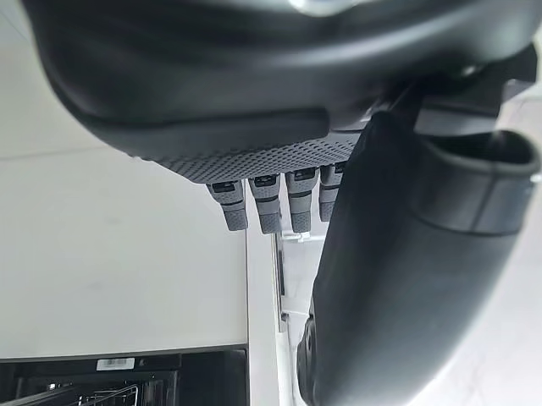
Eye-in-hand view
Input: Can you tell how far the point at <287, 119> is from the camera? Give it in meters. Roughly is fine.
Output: 0.06
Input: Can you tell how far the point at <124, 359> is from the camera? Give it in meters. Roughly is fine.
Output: 0.38
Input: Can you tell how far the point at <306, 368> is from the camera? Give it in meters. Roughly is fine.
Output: 0.09
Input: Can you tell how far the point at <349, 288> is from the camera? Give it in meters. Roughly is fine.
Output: 0.07
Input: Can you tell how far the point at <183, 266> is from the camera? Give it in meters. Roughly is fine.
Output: 0.43
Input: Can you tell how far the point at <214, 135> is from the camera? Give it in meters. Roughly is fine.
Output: 0.06
